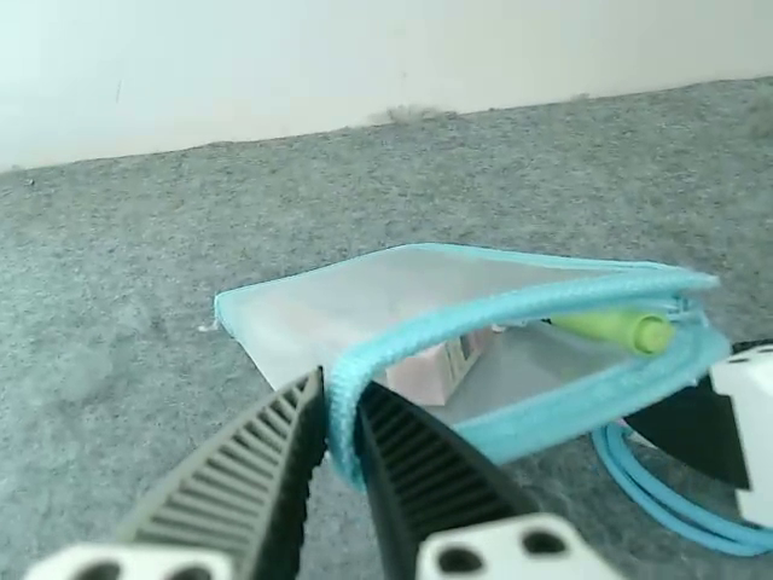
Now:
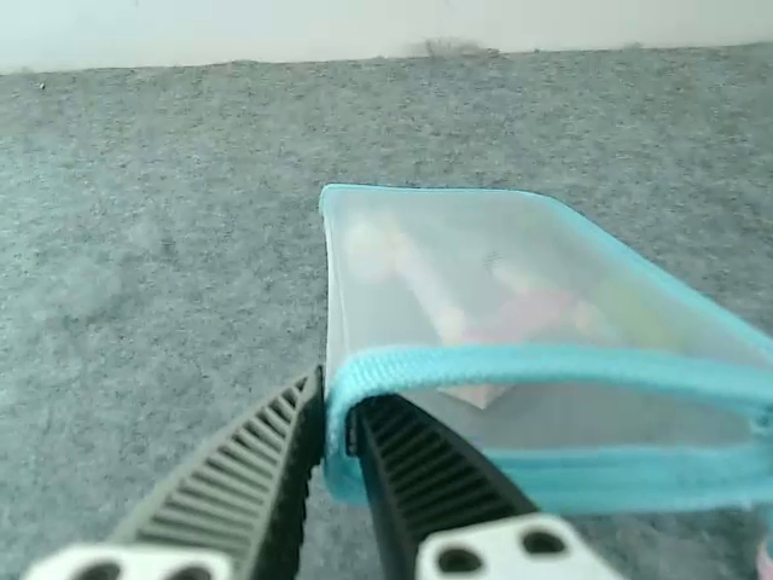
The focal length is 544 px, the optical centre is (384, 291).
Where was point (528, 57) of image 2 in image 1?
[483, 116]
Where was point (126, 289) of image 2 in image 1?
[118, 369]
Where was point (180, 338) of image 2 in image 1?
[172, 412]
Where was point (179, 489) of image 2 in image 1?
on the gripper
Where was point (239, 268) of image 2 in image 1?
[226, 339]
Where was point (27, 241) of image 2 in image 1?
[22, 330]
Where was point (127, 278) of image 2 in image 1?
[119, 358]
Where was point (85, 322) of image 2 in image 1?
[80, 404]
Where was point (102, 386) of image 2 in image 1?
[99, 465]
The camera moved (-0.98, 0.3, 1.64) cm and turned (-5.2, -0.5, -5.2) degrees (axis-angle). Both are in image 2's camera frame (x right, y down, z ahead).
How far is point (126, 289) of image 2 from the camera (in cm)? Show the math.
In image 1: (118, 369)
Lens distortion: small
With the camera's turn undone = (118, 369) rotated by (5.2, 0.5, 5.2) degrees = (122, 295)
Disparity in y = 295 - 289 = 6 px, too small to triangulate
Depth by eye ~ 27.3 cm
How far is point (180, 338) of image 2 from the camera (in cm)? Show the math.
In image 1: (172, 412)
Lens distortion: small
With the camera's turn undone = (172, 412) rotated by (5.2, 0.5, 5.2) degrees = (173, 342)
Disparity in x = 173 - 180 = -7 px, too small to triangulate
Depth by eye ~ 25.2 cm
